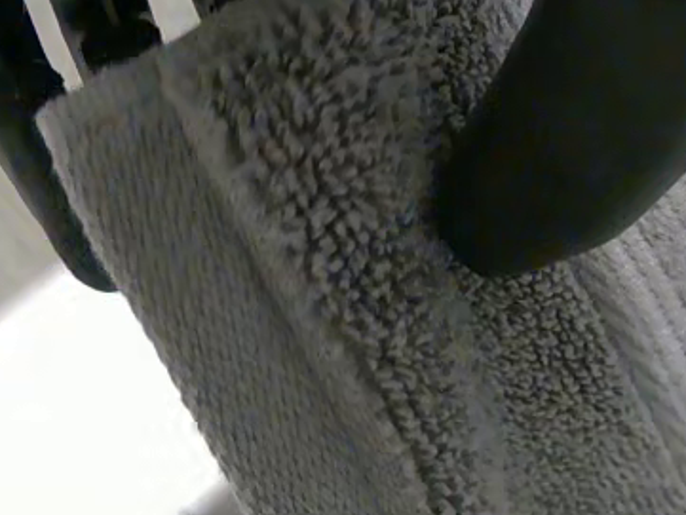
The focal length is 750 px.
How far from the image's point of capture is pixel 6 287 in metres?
0.668

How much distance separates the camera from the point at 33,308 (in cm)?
63.8

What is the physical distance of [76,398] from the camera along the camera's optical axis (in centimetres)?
49.7

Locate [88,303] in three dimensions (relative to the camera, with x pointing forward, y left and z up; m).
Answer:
(0.594, 0.205, -0.037)

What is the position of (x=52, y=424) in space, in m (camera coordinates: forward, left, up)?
(0.486, 0.193, -0.111)

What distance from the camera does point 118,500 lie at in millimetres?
402

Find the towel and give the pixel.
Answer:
[529, 462]

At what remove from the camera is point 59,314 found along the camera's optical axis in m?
0.603

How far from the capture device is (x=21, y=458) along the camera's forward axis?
47.1cm

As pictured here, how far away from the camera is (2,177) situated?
0.642 metres

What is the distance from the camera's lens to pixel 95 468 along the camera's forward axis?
431 mm
